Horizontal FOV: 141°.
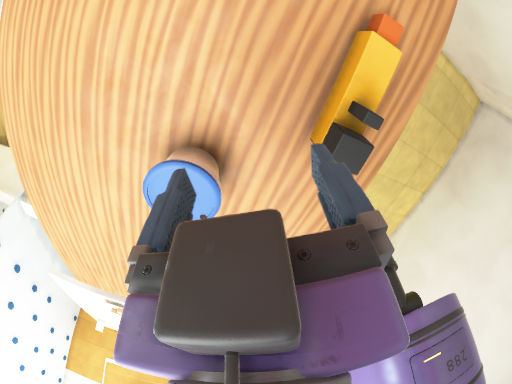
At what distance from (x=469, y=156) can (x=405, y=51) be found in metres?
1.74

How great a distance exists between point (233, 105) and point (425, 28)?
1.063 ft

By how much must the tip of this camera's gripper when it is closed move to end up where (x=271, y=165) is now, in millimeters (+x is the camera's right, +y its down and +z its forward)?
(29, -24, 160)

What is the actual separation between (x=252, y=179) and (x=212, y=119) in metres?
0.12

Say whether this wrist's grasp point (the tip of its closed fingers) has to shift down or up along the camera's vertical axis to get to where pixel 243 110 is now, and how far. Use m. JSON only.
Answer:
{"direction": "up", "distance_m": 0.091}

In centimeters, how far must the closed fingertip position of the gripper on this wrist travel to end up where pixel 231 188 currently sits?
18.8

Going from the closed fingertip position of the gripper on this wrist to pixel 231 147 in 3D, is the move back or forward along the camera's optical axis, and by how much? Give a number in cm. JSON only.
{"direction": "forward", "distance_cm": 13.7}

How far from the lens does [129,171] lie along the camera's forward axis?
0.31m

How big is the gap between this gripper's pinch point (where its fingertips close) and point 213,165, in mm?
141

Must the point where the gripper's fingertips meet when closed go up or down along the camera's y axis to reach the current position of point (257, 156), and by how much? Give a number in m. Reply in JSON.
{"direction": "up", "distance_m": 0.036}

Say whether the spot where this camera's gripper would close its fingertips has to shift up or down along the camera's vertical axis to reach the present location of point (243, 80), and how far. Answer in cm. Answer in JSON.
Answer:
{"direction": "up", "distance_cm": 12.3}

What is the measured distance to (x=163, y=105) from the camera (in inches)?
9.71

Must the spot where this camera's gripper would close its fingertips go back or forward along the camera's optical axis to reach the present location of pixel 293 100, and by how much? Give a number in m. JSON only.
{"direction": "forward", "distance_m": 0.097}

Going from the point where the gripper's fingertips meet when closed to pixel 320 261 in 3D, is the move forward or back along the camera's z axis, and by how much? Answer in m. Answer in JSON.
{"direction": "back", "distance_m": 0.093}

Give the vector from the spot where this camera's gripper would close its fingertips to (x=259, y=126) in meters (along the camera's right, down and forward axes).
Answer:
(0.010, -0.074, 0.119)

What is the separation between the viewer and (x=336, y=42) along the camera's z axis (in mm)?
202

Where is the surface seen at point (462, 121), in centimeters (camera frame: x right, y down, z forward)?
(166.5, -56.8, 102.0)

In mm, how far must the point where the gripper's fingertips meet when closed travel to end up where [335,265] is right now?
108

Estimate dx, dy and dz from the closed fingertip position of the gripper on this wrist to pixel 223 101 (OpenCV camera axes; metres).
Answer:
(-0.037, -0.101, 0.094)

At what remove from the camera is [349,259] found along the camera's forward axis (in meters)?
0.06
